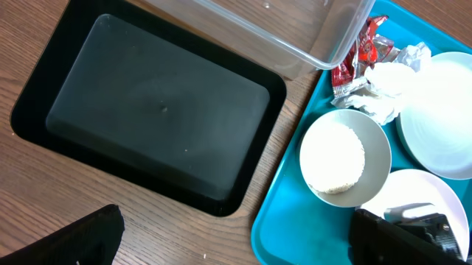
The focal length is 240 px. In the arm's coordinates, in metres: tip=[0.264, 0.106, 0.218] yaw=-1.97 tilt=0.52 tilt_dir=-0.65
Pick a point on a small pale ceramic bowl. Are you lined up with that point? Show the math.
Small pale ceramic bowl: pixel (358, 195)
Going straight down, the gripper lands at: (212, 166)
Error right in the image ≈ 0.186 m
Error up in the image ≈ -0.035 m
Image right, in the arm's axes = (cos(yaw), sin(yaw)) = (cos(-1.97), sin(-1.97)) = (-0.389, -0.921)
Image up, in the arm's axes = (-sin(yaw), cos(yaw)) = (0.921, -0.389)
Move = error right · image right + error up · image up = 0.186 · (-0.389, -0.921) + (-0.035) · (0.921, -0.389) = (-0.105, -0.158) m
New position = tip + move = (0.264, 0.106) + (-0.105, -0.158) = (0.159, -0.052) m
Length of the move = √((-0.105)² + (-0.158)²) = 0.190 m
Lined up (within 0.02 m)? 0.190 ≥ 0.02, so no
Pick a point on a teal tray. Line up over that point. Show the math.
Teal tray: pixel (300, 227)
Going straight down, the gripper lands at: (212, 166)
Error right in the image ≈ 0.121 m
Error up in the image ≈ -0.084 m
Image right, in the arm's axes = (cos(yaw), sin(yaw)) = (cos(-1.97), sin(-1.97)) = (-0.389, -0.921)
Image up, in the arm's axes = (-sin(yaw), cos(yaw)) = (0.921, -0.389)
Move = error right · image right + error up · image up = 0.121 · (-0.389, -0.921) + (-0.084) · (0.921, -0.389) = (-0.124, -0.079) m
New position = tip + move = (0.264, 0.106) + (-0.124, -0.079) = (0.140, 0.027) m
Length of the move = √((-0.124)² + (-0.079)²) = 0.147 m
Lined up before the move (within 0.02 m)? 0.147 ≥ 0.02, so no
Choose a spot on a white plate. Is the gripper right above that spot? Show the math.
White plate: pixel (435, 121)
Going straight down, the gripper lands at: (212, 166)
Error right in the image ≈ 0.335 m
Error up in the image ≈ 0.068 m
Image right, in the arm's axes = (cos(yaw), sin(yaw)) = (cos(-1.97), sin(-1.97)) = (-0.389, -0.921)
Image up, in the arm's axes = (-sin(yaw), cos(yaw)) = (0.921, -0.389)
Move = error right · image right + error up · image up = 0.335 · (-0.389, -0.921) + 0.068 · (0.921, -0.389) = (-0.068, -0.335) m
New position = tip + move = (0.264, 0.106) + (-0.068, -0.335) = (0.196, -0.229) m
Length of the move = √((-0.068)² + (-0.335)²) = 0.342 m
Lined up (within 0.02 m)? 0.342 ≥ 0.02, so no
